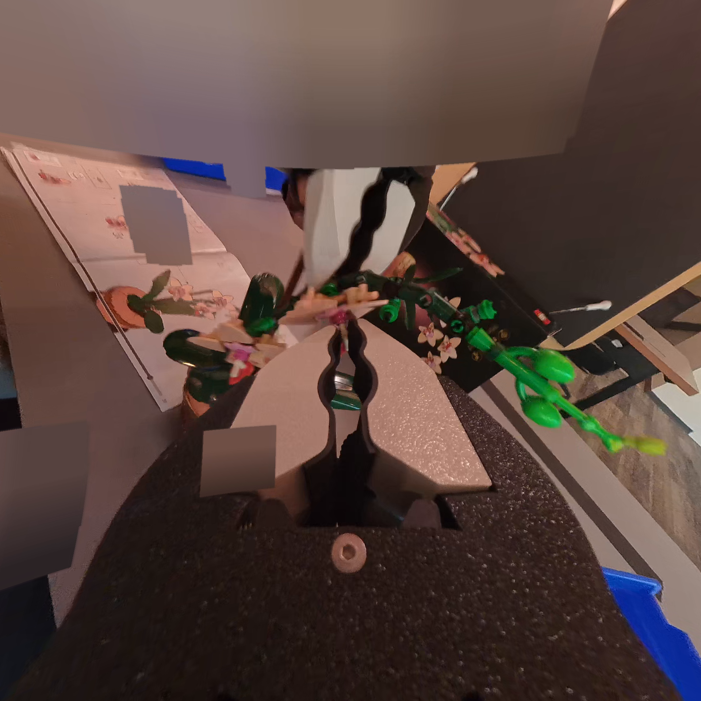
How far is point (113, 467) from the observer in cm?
22.0

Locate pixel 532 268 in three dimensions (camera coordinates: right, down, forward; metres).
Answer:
(0.244, -0.110, 0.394)

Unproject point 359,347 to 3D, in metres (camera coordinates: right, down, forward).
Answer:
(0.004, -0.001, 0.122)

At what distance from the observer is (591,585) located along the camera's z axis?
4.9cm

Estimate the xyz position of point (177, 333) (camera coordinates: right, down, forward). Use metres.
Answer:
(-0.101, -0.010, 0.172)

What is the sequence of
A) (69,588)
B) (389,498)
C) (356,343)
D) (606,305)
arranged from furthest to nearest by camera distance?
(606,305)
(69,588)
(356,343)
(389,498)

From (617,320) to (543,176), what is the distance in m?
0.207

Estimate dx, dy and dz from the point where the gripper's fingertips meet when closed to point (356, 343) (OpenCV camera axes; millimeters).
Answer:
(4, 7, -21)

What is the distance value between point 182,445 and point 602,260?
46.3cm

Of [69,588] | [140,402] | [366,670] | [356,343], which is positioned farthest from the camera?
[140,402]

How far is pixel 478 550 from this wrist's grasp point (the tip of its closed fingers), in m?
0.106

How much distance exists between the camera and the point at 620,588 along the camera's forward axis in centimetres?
28.0

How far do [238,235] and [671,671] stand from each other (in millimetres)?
671

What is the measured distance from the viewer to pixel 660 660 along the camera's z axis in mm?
249

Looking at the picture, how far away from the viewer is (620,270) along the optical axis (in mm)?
345

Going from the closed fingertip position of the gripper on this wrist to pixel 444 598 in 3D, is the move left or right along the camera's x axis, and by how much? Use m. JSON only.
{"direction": "right", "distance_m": 0.016}

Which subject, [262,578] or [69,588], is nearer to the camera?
[262,578]

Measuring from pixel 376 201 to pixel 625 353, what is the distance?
1755 millimetres

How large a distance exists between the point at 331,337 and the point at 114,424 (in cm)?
22.9

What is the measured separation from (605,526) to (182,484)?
647 millimetres

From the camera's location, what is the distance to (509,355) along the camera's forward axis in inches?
4.51

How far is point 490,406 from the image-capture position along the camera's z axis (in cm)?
52.0

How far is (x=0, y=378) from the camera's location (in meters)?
0.233

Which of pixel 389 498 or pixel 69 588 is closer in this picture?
pixel 389 498

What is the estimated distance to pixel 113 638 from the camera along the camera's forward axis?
0.133ft

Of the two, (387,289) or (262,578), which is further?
(387,289)

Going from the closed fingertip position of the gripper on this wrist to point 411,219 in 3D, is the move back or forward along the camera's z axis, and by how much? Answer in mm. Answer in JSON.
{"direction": "forward", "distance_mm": 41}
